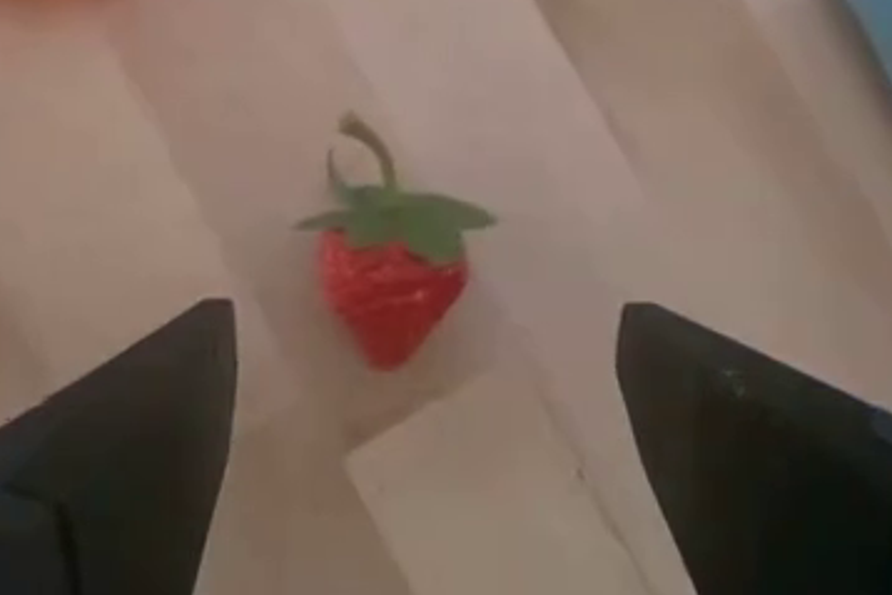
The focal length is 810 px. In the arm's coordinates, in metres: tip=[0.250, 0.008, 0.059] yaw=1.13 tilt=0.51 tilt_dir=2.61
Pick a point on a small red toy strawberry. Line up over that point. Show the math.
Small red toy strawberry: at (394, 265)
Where the gripper would land: (403, 339)
Error right in the image ≈ -0.002 m
Error up in the image ≈ 0.014 m
Image right, in the arm's axes = (cos(yaw), sin(yaw)) = (cos(1.13), sin(1.13)) = (0.427, 0.904)
Image up, in the arm's axes = (-sin(yaw), cos(yaw)) = (-0.904, 0.427)
Move = error right × image right + error up × image up = -0.002 × (0.427, 0.904) + 0.014 × (-0.904, 0.427) = (-0.014, 0.004) m
Goal = tip + move = (0.250, 0.008) + (-0.014, 0.004) = (0.236, 0.012) m
Length of the move = √((-0.014)² + 0.004²) = 0.015 m
Lined up before moving (within 0.02 m)? 0.015 < 0.02, so yes
